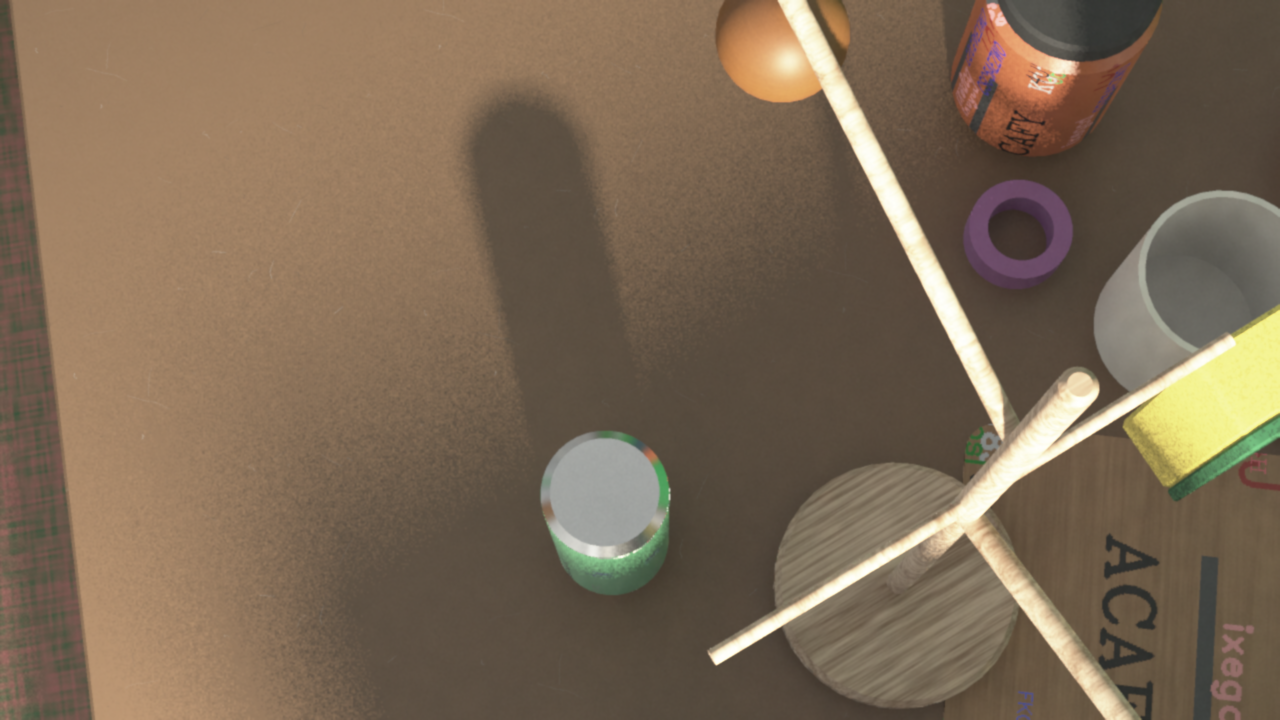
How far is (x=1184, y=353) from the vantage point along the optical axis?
861 millimetres

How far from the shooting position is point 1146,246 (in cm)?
86.7

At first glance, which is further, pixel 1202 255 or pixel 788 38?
pixel 1202 255

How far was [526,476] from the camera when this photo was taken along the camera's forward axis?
0.939 m

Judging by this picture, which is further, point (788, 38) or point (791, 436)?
point (791, 436)

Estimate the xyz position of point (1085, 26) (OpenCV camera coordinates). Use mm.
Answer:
(193, -145, 849)

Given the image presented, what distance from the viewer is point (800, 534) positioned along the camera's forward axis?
0.914 meters

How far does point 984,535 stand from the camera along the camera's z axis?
69.7cm

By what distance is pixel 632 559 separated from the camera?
82.0cm

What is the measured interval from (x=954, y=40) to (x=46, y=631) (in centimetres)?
112.3

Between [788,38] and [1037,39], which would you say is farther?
[1037,39]

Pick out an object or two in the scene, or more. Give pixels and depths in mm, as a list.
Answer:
- ball [775, 47]: 578 mm

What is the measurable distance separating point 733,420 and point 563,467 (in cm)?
16.1

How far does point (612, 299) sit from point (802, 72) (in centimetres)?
38.6

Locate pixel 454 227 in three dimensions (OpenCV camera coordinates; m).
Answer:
(-0.092, -0.066, 0.969)

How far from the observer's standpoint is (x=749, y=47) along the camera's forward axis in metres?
0.580

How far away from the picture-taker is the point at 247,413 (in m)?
0.948

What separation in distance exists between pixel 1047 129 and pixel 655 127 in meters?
0.193
